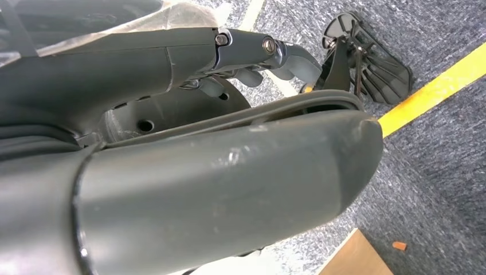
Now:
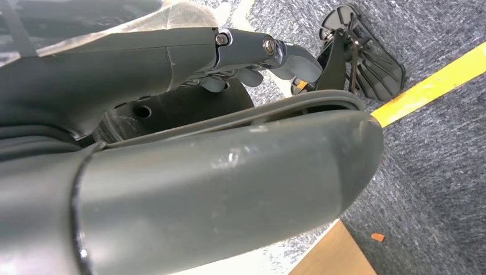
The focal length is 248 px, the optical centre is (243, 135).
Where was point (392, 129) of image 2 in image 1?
[405, 132]
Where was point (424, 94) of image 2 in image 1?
[434, 95]
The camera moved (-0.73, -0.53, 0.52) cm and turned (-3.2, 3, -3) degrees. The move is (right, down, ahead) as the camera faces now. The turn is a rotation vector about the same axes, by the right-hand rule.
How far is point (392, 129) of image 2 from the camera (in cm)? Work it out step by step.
Same point in image 1: (405, 132)
Lens distortion: small
With the camera's turn undone = (405, 132) rotated by (3.2, -3, 3) degrees = (388, 126)
Shift in x = 388 - 392 = -4 px, too small to triangulate
Estimated depth: about 47.4 cm
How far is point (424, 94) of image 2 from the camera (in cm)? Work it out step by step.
Same point in image 1: (434, 95)
Lens distortion: small
With the camera's turn undone = (434, 95) rotated by (3.2, -3, 3) degrees = (418, 92)
Shift in x = 418 - 424 = -6 px, too small to triangulate
Estimated depth: about 42.4 cm
